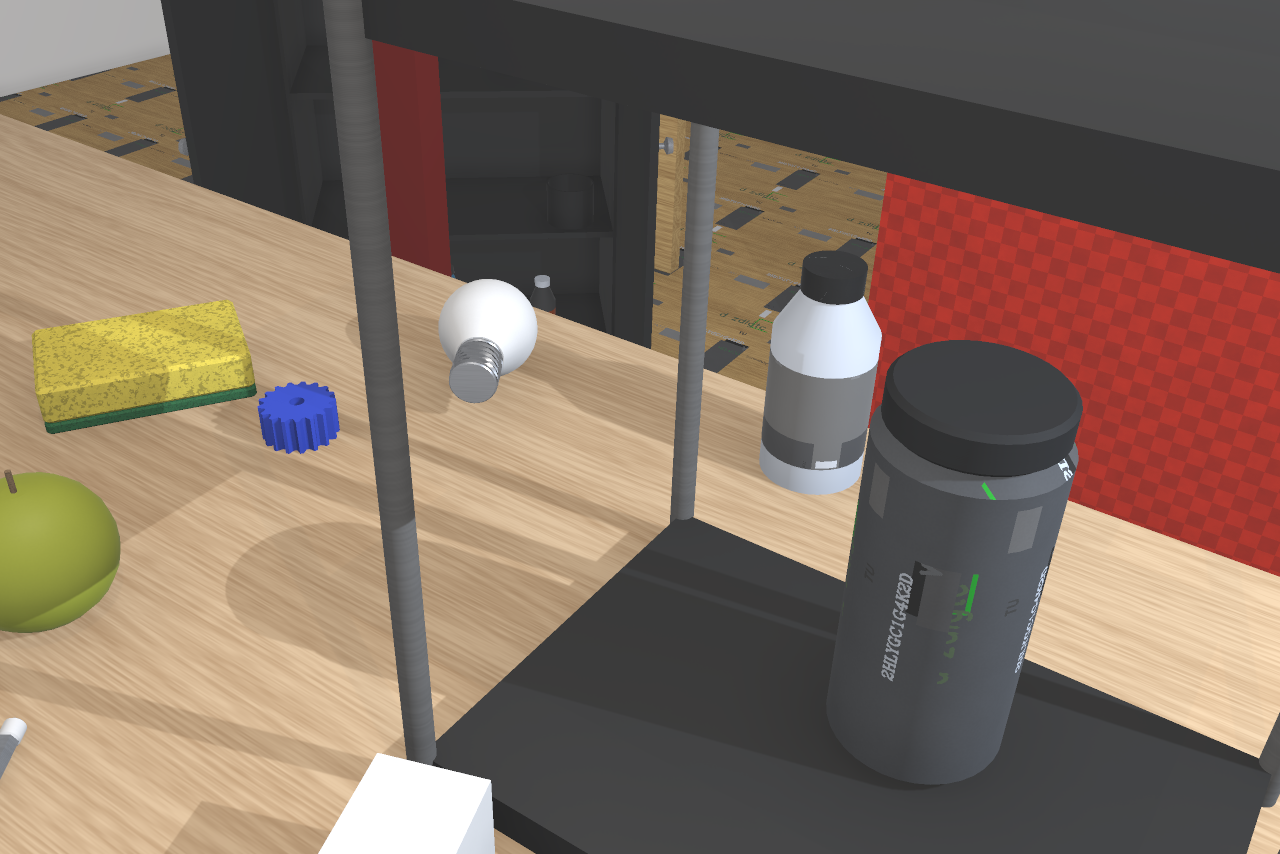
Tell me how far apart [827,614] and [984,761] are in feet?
0.321

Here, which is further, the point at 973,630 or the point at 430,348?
the point at 430,348

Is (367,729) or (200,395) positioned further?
(200,395)

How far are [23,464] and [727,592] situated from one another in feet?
1.177

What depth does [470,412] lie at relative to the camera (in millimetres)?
668

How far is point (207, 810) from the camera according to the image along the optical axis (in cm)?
44.7

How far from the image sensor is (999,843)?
0.424 m

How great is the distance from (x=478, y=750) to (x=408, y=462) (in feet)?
0.431

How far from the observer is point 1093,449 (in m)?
2.057

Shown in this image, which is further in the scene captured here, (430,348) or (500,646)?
(430,348)

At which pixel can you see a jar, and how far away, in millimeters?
(950, 555), 381 millimeters

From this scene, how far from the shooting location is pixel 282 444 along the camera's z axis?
0.633 meters

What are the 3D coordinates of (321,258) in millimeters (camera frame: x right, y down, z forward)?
(-209, -111, 816)

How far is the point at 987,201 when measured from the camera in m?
1.966

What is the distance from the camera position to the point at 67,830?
1.437 feet

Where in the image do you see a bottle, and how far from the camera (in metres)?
[821,378], 0.578 metres

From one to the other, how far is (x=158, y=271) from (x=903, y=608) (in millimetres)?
578

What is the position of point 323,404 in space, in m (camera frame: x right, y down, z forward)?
(-0.162, -0.011, 0.635)

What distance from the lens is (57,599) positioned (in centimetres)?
49.4
